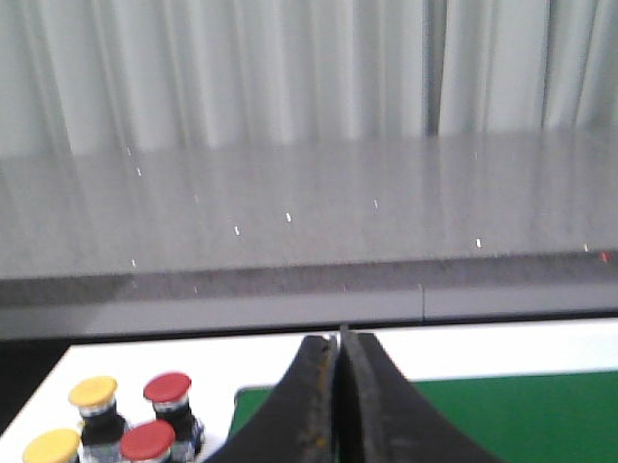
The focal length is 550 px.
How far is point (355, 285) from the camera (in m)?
0.61
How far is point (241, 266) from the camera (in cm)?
60.4
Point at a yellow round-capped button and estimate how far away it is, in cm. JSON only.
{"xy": [55, 447], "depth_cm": 39.2}
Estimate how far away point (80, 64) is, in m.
1.09
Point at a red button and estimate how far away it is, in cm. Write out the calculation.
Pixel: (167, 388)
Edges: (146, 387), (189, 387)
Span in the image = 189 - 146 = 43 px
Physical span ≈ 3.6 cm
Distance from the camera = focal length * physical span / span in the image = 550 * 3.6 / 43 = 46.0 cm
